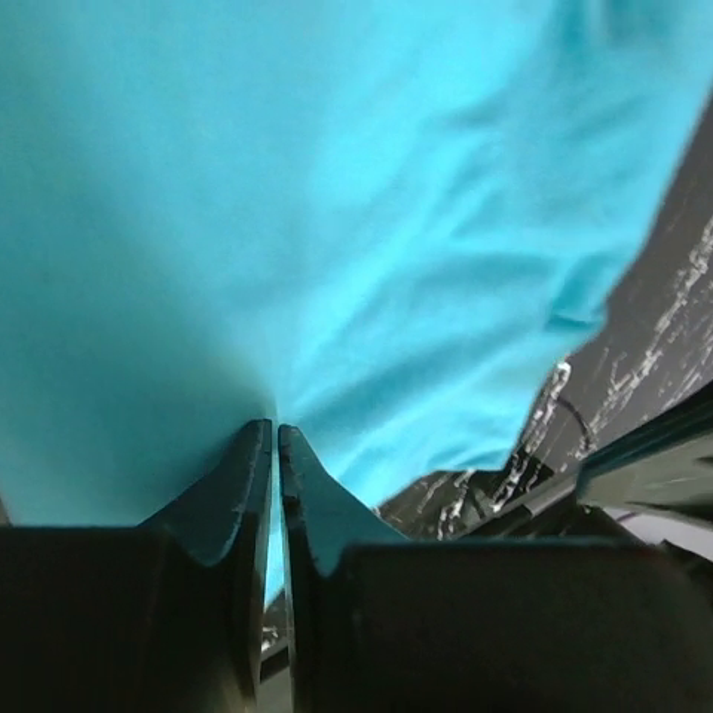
Is the blue cloth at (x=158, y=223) left or right of the robot hand?
left
Going 5 cm along the direction the fingers point: short of the blue cloth still?
no
